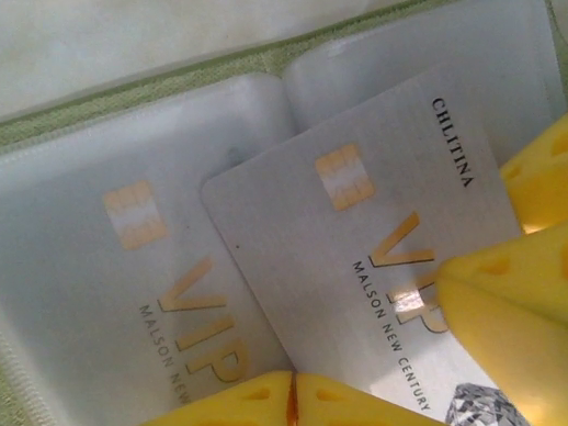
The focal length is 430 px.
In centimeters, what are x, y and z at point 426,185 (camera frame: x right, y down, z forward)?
(2.9, -0.6, 8.8)

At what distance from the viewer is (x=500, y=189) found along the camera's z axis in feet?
0.287

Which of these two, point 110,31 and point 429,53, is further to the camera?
point 429,53

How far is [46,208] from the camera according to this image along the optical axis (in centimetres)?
8.1

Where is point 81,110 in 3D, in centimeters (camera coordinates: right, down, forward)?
(-3.8, -1.9, 8.2)

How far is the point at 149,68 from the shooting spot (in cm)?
8.6

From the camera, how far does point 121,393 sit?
8.2cm

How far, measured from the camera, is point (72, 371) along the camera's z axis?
0.265 ft

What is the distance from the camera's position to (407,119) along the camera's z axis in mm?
88

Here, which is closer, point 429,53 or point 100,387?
point 100,387

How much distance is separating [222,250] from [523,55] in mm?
96

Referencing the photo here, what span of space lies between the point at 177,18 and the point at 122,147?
28 millimetres

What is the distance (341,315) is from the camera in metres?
0.088

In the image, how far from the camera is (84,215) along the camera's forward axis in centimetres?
8.2

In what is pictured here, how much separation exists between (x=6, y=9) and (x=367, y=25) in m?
0.073

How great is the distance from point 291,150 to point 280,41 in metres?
0.027

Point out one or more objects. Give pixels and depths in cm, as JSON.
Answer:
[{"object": "holder", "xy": [45, 189], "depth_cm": 8.1}]
